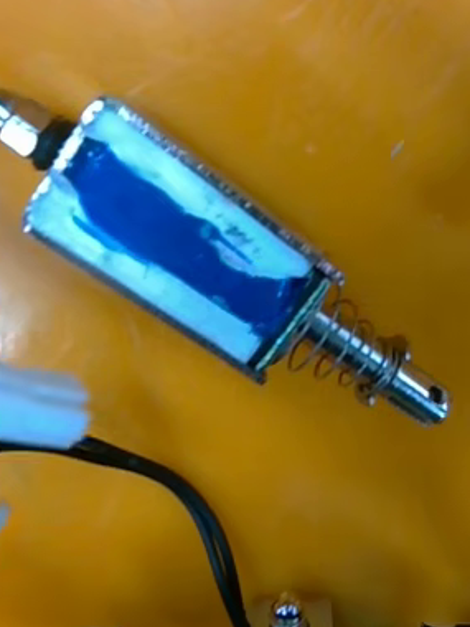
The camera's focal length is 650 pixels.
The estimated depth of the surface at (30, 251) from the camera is 8 centimeters.
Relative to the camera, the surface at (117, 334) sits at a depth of 9 centimeters.
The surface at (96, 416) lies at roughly 9 centimeters from the camera.
